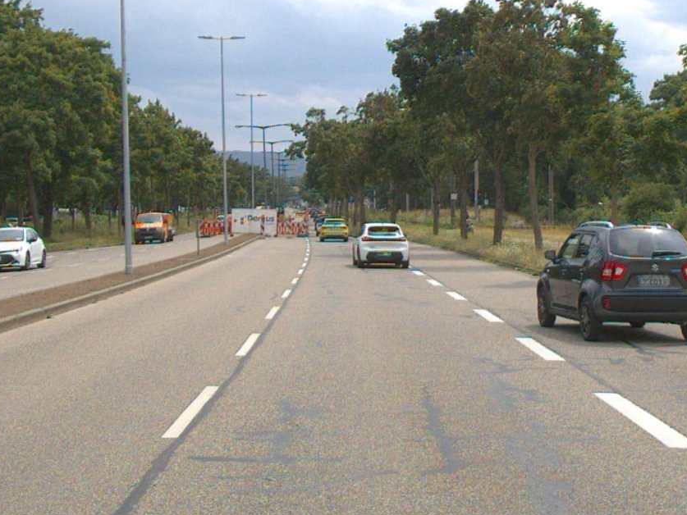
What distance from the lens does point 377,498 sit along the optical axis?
25.3ft

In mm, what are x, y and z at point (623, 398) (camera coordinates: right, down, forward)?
(2580, 1235, 12142)

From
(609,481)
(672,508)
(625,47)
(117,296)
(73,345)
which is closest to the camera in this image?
(672,508)

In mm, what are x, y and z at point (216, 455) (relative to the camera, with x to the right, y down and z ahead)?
(-860, 1281, 9071)

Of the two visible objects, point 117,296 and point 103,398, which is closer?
point 103,398

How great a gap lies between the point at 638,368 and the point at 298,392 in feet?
14.2

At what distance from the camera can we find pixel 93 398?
1189cm

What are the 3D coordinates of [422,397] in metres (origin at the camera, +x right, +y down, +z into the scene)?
(0.72, 1.21, 12.05)

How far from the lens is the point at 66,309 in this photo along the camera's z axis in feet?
73.7

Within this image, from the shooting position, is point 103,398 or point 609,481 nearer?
point 609,481

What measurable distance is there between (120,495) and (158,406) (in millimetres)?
3665

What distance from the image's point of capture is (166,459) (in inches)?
352

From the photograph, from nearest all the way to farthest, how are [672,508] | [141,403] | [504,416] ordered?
[672,508] → [504,416] → [141,403]

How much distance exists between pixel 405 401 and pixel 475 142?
60262mm

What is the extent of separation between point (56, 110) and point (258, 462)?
6440cm

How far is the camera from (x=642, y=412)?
1119 cm

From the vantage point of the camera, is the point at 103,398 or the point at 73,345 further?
the point at 73,345

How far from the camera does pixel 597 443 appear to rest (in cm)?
959

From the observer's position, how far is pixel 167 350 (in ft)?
53.7

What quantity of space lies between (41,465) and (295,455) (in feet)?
5.49

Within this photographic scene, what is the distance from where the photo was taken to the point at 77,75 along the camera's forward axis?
73278 millimetres

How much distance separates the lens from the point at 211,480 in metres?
8.20

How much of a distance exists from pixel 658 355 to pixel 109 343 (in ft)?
22.8
